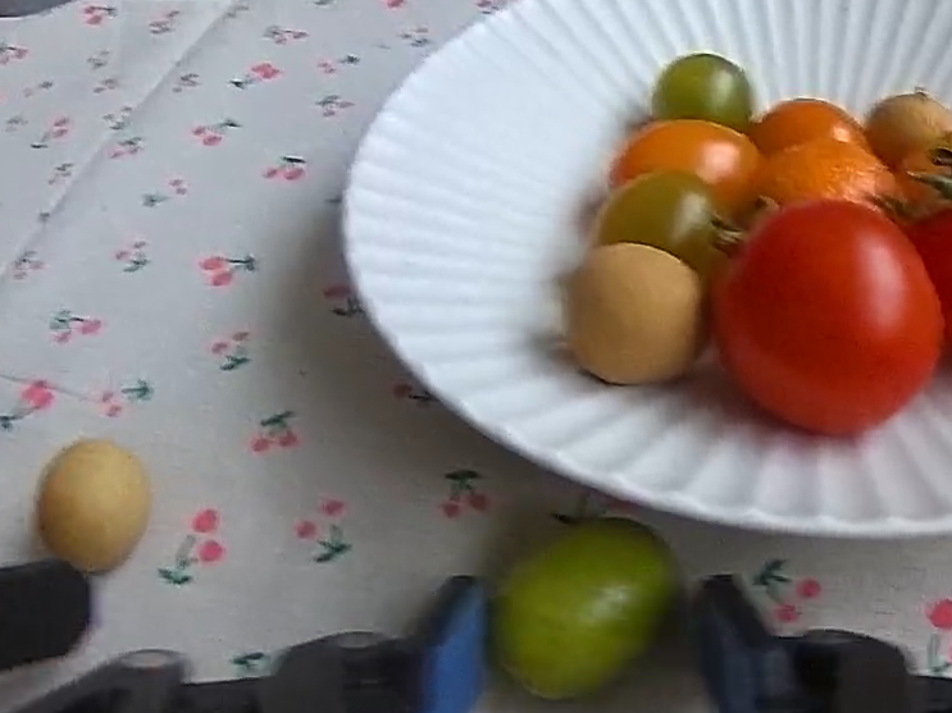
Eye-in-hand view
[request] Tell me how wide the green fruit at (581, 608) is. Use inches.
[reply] That'd be about 1.3 in.
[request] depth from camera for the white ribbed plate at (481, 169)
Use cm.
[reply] Close to 22.3 cm.
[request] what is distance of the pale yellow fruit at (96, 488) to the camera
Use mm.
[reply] I'd estimate 174 mm.
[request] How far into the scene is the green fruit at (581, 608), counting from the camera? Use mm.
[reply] Approximately 151 mm.
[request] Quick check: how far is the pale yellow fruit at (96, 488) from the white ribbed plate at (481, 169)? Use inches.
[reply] It's about 4.5 in.
